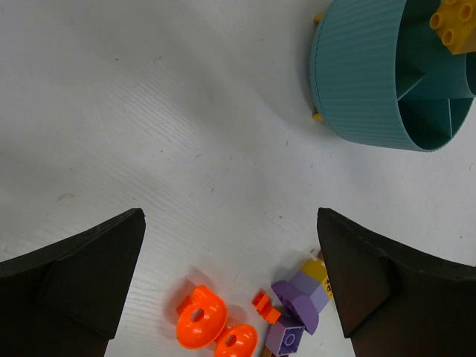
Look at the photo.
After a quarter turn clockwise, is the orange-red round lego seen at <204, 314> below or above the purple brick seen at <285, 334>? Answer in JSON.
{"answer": "above"}
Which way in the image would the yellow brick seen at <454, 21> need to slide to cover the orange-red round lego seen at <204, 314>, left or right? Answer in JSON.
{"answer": "left"}
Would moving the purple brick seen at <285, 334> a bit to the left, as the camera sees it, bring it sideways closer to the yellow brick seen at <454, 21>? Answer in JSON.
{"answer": "no"}
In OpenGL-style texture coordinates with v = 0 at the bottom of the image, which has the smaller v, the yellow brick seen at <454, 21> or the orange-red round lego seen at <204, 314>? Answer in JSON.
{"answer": "the orange-red round lego"}
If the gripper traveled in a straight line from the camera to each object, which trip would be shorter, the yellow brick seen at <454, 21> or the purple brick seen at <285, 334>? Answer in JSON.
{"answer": "the yellow brick"}
